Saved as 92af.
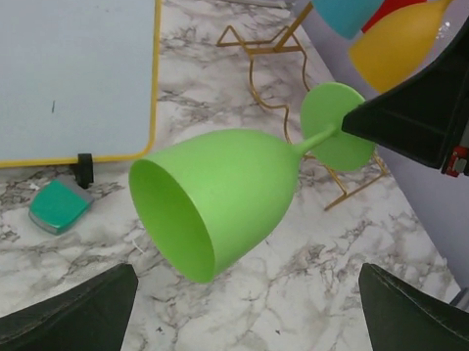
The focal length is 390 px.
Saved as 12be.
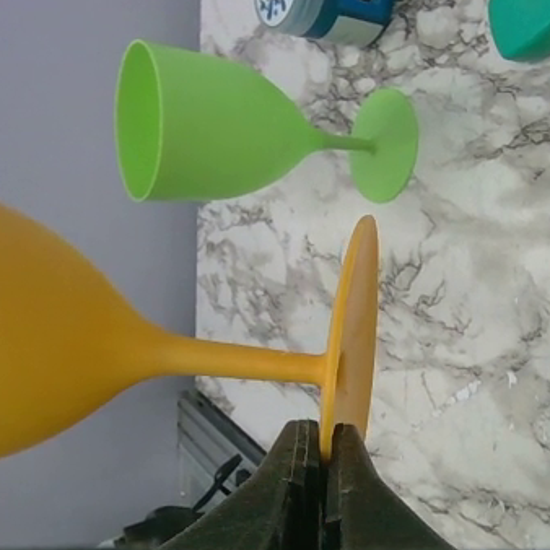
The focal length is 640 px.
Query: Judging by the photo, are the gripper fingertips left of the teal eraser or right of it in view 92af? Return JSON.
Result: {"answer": "right"}
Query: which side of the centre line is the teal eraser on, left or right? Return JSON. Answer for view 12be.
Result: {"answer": "right"}
